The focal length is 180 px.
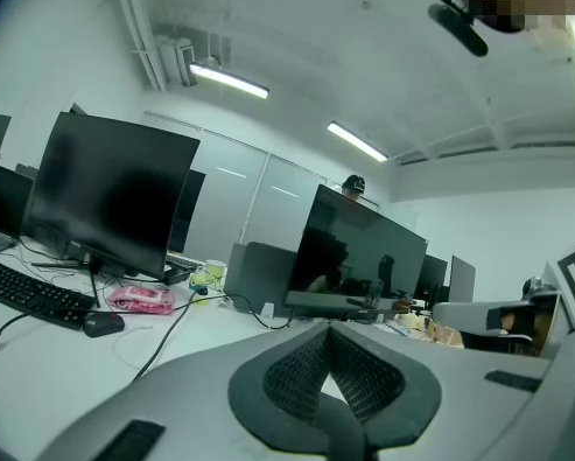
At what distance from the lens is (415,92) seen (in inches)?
69.40

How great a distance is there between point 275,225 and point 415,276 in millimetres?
2515

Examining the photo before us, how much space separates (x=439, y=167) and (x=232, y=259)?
4008mm

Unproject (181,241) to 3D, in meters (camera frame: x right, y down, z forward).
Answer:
(-0.482, 0.043, 0.767)

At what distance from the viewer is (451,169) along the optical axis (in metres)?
2.33

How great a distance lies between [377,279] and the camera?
56.1 centimetres

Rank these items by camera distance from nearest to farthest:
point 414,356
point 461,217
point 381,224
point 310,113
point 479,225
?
point 414,356 → point 381,224 → point 479,225 → point 461,217 → point 310,113

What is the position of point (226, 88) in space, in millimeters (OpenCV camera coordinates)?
(-1165, -2481, 2653)

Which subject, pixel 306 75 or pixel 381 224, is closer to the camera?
pixel 381 224

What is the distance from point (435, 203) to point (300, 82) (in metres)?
3.25

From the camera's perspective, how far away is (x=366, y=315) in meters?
0.70

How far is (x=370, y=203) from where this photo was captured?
138.05 inches

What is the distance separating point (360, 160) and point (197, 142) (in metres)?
3.69

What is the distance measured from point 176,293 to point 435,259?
5.394 ft

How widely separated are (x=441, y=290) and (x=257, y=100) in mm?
3705

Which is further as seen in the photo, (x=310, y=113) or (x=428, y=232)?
(x=310, y=113)

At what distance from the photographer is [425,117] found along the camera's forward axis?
205.8 cm

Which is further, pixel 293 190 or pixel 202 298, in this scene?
pixel 293 190

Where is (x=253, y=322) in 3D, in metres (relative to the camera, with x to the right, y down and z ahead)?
(-0.116, 0.290, 0.526)

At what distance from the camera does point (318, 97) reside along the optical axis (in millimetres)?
2721

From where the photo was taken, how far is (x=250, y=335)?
44.5 cm

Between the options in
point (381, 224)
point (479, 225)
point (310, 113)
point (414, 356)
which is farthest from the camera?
point (310, 113)

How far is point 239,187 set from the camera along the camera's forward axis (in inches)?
111.93
